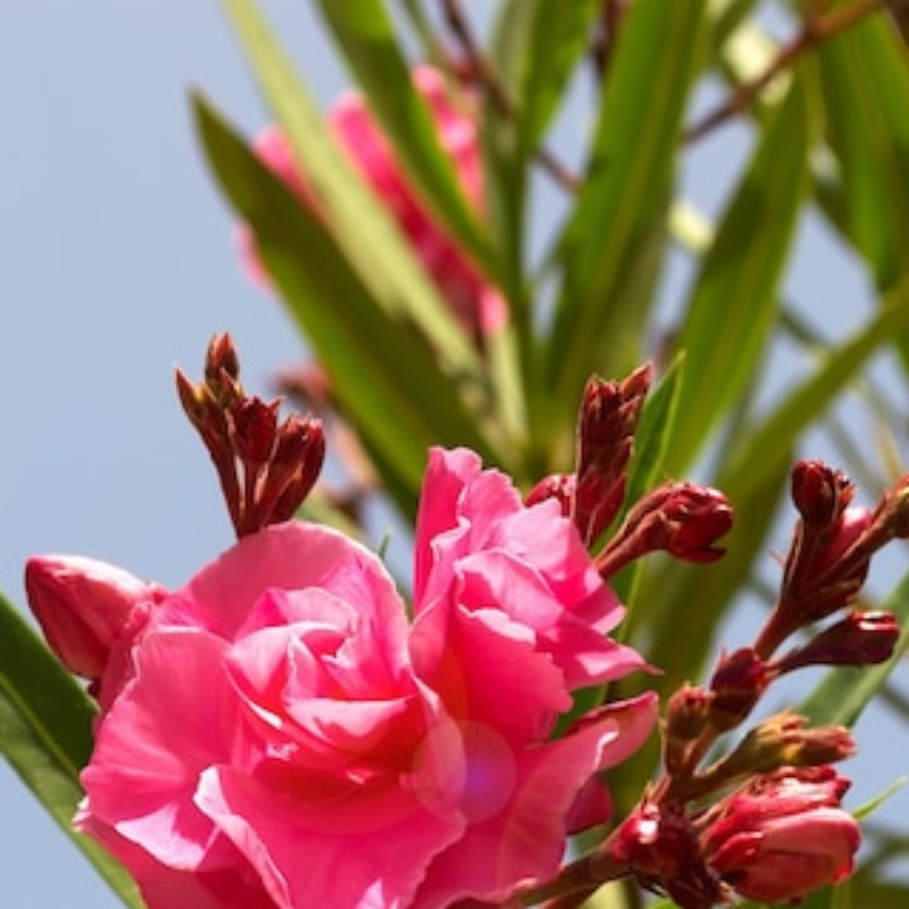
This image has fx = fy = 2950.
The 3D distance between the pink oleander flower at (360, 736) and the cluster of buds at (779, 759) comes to 4 cm.
